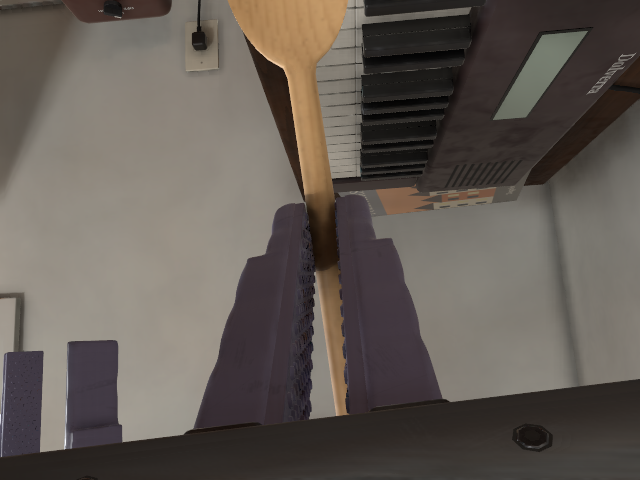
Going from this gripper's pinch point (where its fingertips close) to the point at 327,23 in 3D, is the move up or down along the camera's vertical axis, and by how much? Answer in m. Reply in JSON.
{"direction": "up", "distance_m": 0.075}

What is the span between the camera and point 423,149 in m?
0.601

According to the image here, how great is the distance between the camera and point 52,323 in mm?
1062

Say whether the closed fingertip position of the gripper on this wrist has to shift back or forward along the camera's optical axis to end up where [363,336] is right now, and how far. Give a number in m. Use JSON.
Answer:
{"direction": "back", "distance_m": 0.093}

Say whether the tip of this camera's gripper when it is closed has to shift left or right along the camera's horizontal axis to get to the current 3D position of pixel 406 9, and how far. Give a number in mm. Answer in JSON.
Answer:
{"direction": "right", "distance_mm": 49}

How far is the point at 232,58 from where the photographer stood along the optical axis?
1.147 metres

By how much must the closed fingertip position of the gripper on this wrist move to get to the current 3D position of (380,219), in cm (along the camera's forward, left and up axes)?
(85.2, -11.4, 3.5)

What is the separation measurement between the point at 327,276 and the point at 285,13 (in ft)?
0.321

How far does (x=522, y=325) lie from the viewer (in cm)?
100.4

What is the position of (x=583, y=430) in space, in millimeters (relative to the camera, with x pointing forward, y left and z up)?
(69, -33, -24)

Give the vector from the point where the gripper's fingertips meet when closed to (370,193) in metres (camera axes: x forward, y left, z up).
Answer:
(0.620, -0.074, 0.065)

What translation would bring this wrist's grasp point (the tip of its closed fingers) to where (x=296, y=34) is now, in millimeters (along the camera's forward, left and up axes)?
(-5, 10, 71)

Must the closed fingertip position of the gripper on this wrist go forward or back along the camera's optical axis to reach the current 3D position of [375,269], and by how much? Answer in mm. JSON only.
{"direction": "back", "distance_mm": 66}

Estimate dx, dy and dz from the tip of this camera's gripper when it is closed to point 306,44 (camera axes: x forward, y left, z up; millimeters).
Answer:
(-6, 7, 67)

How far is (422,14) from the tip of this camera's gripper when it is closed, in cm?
22.6

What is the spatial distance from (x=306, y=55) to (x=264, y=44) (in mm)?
16

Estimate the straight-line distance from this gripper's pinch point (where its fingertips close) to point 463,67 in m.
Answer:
0.268

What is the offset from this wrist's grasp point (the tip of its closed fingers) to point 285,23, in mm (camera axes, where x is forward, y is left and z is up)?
(-5, 15, 75)

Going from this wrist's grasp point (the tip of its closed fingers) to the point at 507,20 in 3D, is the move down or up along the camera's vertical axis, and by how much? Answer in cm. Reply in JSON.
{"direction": "up", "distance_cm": 13.6}
